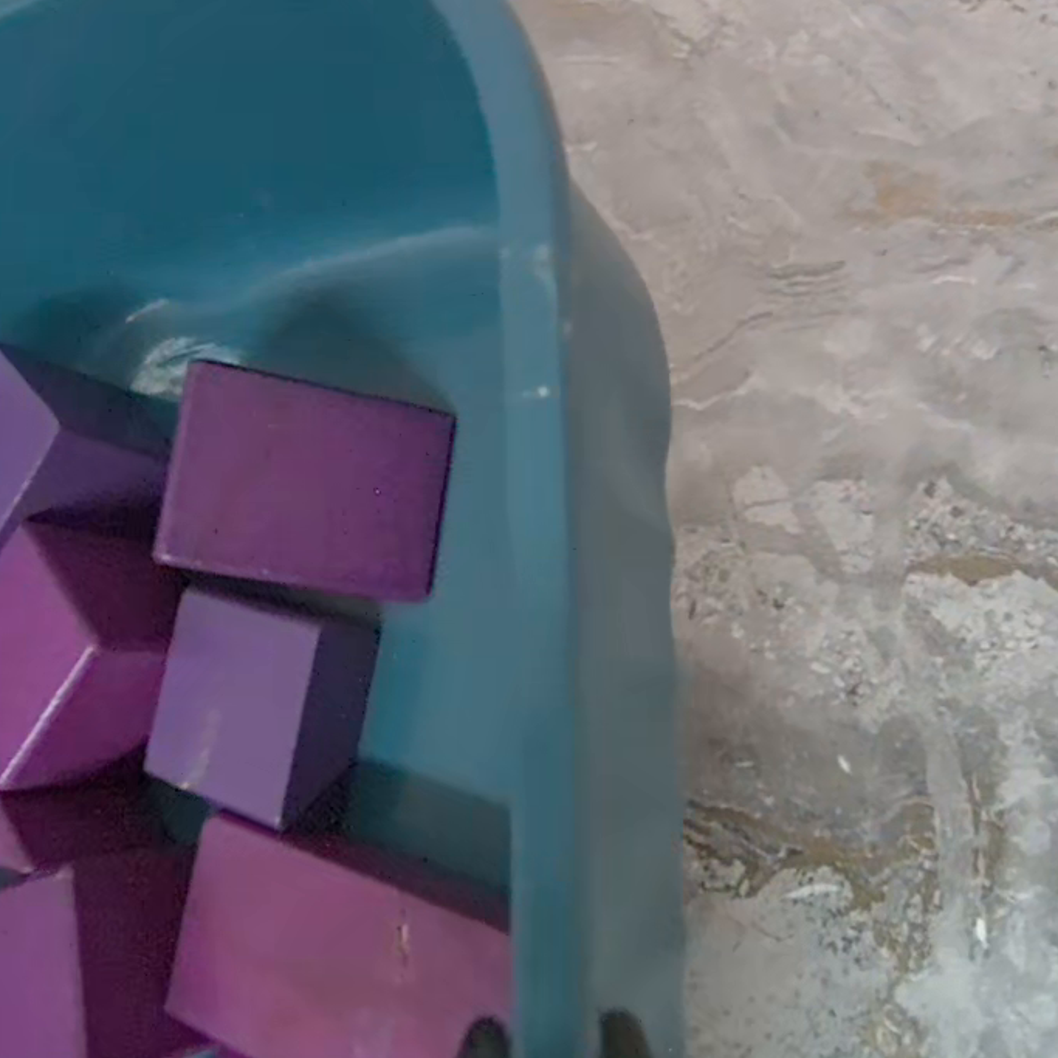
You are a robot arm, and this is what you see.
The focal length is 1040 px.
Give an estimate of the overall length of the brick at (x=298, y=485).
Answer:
Around 0.042 m.
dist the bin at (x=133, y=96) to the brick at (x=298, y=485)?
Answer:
Around 0.060 m.
